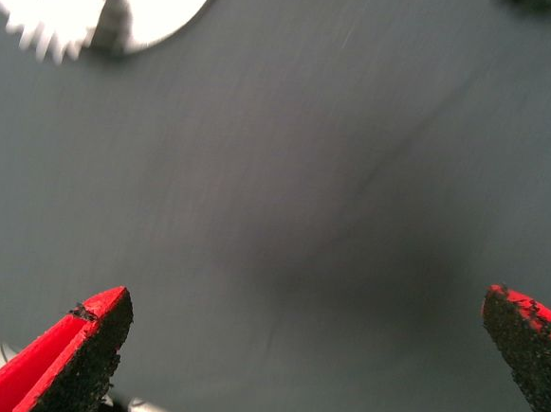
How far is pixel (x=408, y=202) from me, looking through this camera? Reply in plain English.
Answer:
The distance from the camera to pixel (x=408, y=202) is 19.1 cm.
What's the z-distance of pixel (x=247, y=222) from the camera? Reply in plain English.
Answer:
In this image, the depth of pixel (x=247, y=222) is roughly 20.8 cm.
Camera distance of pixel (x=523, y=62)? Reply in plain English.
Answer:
In camera coordinates, pixel (x=523, y=62) has a depth of 17.4 cm.
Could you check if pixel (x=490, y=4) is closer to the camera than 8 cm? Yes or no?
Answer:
no
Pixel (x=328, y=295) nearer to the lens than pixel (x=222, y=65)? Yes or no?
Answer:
no
